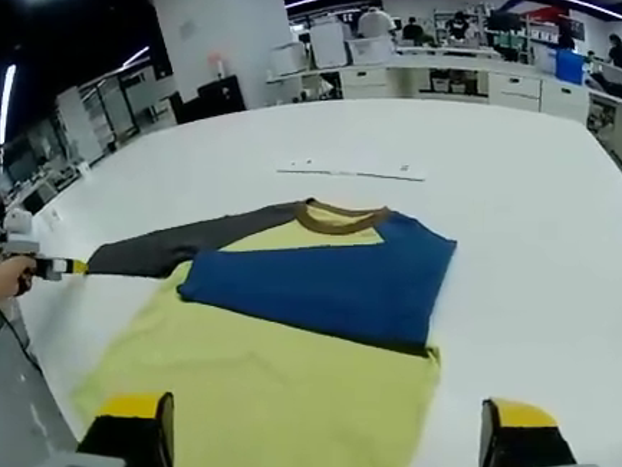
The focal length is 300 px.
Let me know the depth of the tan collar at pixel x=344, y=217. Answer in metres.
Answer: ~0.422 m
Let me know the depth of the large white table at pixel x=537, y=220. Answer in metres.
Answer: ~0.338 m
Let me know the depth of the spot at x=569, y=144. Answer in metres.
Answer: ~0.523 m
Let me know the depth of the spot at x=177, y=84. Answer in metres.
Answer: ~2.725 m
Let me know the depth of the spot at x=254, y=220. Answer in metres.
Answer: ~0.467 m
Let me know the depth of the spot at x=469, y=206. Answer in metres.
Answer: ~0.395 m
how much deeper in the frame is the spot at x=262, y=137 than the spot at x=477, y=204
Answer in metres.
Answer: ~0.471 m
Give me the range from the camera to the spot at x=242, y=328. Answer in metres.
Answer: ~0.302 m
